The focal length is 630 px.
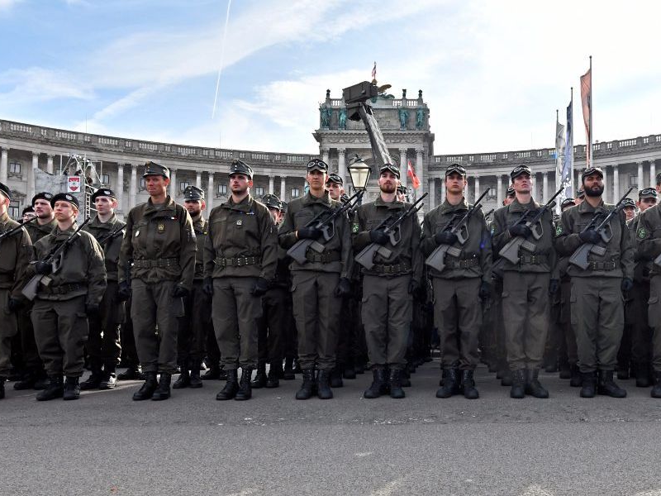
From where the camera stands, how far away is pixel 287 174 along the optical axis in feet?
236

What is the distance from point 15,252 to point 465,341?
17.8 feet

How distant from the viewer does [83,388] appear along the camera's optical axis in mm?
8161

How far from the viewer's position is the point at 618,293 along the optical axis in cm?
698

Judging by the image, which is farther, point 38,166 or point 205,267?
point 38,166

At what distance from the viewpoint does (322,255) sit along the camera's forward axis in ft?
23.8

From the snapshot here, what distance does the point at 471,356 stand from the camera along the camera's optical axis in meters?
6.97

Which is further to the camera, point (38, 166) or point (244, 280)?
point (38, 166)

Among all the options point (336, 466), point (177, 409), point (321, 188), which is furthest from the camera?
point (321, 188)

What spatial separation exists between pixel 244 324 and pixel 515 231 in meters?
3.21

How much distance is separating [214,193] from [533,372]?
214 ft

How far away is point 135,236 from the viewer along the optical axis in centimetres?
758

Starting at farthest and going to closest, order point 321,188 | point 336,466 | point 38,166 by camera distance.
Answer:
1. point 38,166
2. point 321,188
3. point 336,466

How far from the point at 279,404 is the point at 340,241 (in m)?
2.00

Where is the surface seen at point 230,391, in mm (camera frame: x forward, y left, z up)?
(7047, 1118, -1600)

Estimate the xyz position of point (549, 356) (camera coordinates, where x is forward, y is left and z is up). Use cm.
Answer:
(988, -350, -173)

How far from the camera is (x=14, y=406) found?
6891 millimetres

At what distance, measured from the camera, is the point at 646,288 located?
26.1ft

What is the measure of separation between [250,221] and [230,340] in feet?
4.55

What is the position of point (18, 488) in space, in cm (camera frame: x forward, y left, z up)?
(384, 187, -144)

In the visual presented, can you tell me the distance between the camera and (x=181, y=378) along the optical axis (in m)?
8.09

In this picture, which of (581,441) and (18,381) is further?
(18,381)

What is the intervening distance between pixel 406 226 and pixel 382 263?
60cm
